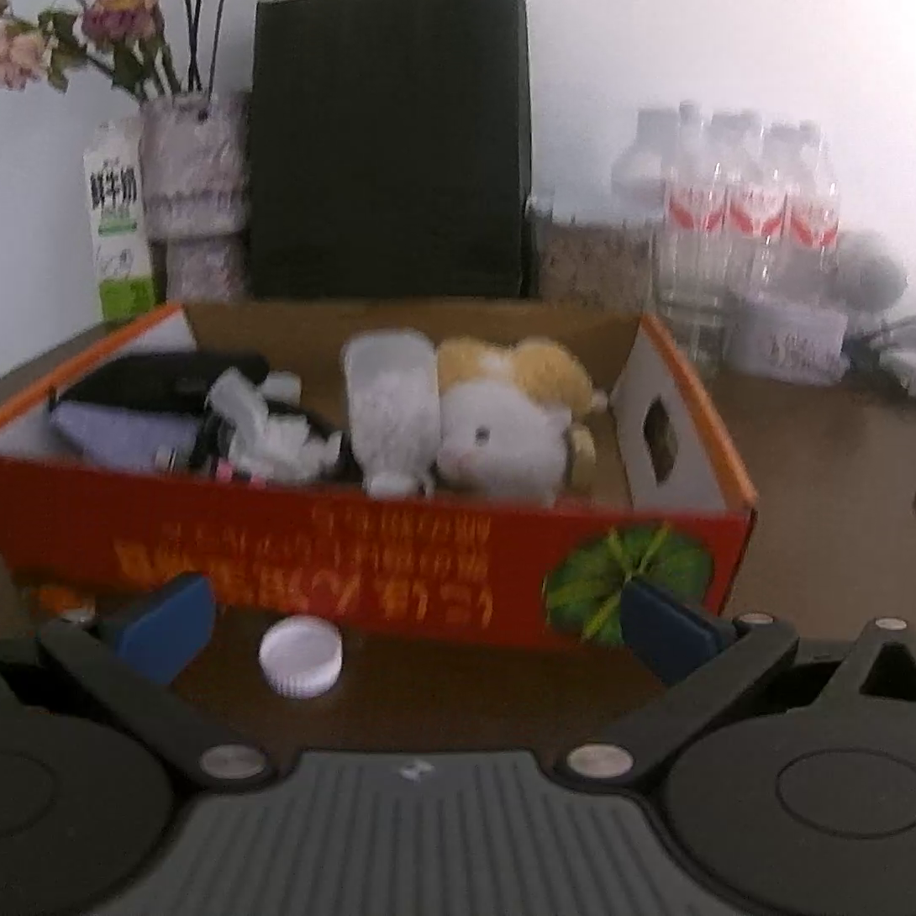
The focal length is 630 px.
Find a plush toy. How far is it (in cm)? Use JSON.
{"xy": [513, 405], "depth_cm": 30.8}
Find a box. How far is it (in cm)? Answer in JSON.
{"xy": [466, 568], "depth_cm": 20.6}
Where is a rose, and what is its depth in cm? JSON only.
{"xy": [13, 60], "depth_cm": 42.3}
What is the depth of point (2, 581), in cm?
25.6
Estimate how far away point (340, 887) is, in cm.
3.9
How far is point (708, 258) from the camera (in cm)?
51.0
